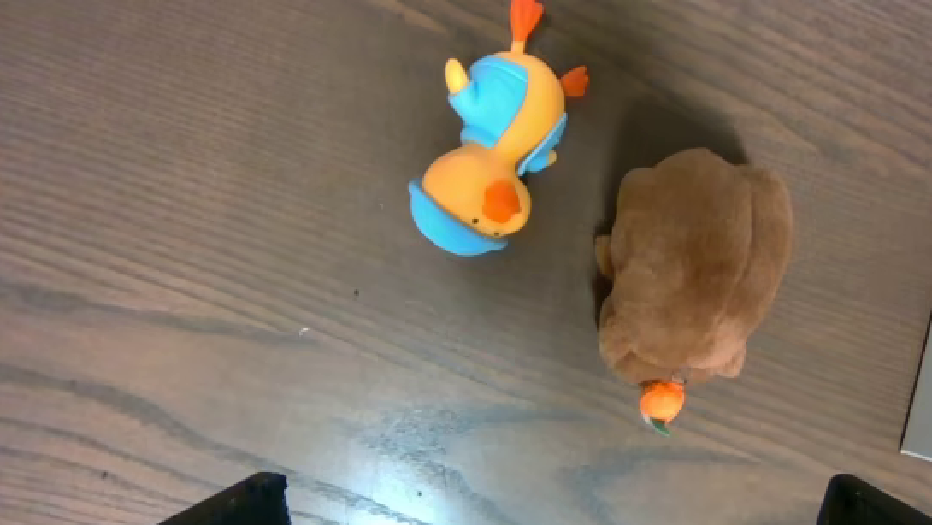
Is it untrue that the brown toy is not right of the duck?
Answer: yes
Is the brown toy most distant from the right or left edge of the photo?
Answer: left
